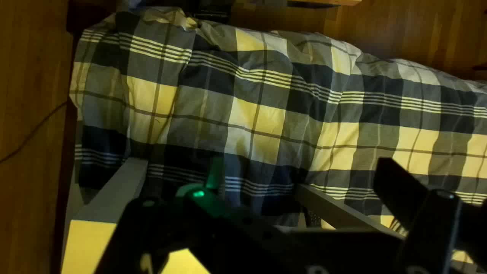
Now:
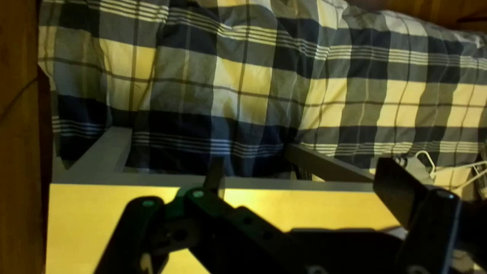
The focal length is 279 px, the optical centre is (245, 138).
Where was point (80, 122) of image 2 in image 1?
[101, 152]
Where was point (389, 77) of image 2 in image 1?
[401, 123]
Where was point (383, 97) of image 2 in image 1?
[395, 143]
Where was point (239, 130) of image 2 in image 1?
[251, 168]
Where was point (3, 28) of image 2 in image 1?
[40, 57]
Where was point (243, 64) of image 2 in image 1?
[258, 105]
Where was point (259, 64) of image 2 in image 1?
[273, 105]
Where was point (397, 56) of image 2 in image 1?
[409, 104]
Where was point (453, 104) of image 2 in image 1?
[468, 154]
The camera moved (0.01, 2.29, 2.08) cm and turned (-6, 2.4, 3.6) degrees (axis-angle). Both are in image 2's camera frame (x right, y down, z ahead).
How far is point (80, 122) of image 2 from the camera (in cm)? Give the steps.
In image 1: (101, 152)
Lens distortion: small
Without the rotation = (101, 152) rotated by (6, -2.4, -3.6) degrees = (86, 132)
Shift in y = 132 - 122 = 10 px
Pixels from centre = 132 - 138 = -6 px
Depth = (focal length * move down - pixels from centre * move ahead) / shift = (279 * 2.29 - (-6) * 2.08) / 10 = (638.91 - (-12.48)) / 10 = 651.39 / 10 = 65.1 cm
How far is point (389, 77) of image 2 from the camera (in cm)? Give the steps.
In image 1: (401, 123)
Lens distortion: small
Without the rotation = (401, 123) rotated by (6, -2.4, -3.6) degrees = (386, 85)
Shift in y = 85 - 77 = 8 px, too small to triangulate
Depth by eye ~ 90.6 cm
